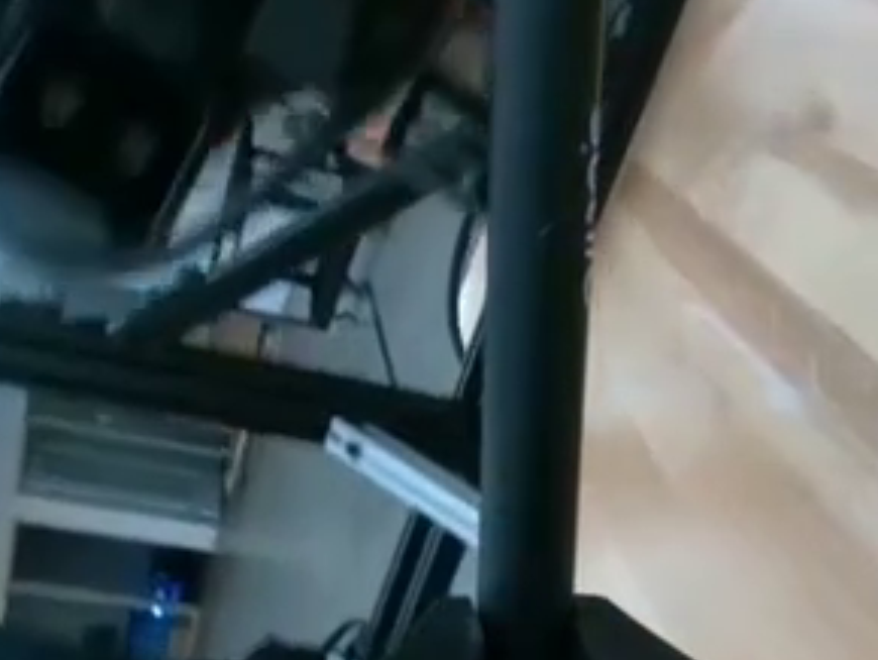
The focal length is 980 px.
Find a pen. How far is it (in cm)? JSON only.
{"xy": [528, 316], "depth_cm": 9.4}
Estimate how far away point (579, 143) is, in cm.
9.1
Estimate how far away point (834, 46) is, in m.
0.351
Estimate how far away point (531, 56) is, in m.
0.089
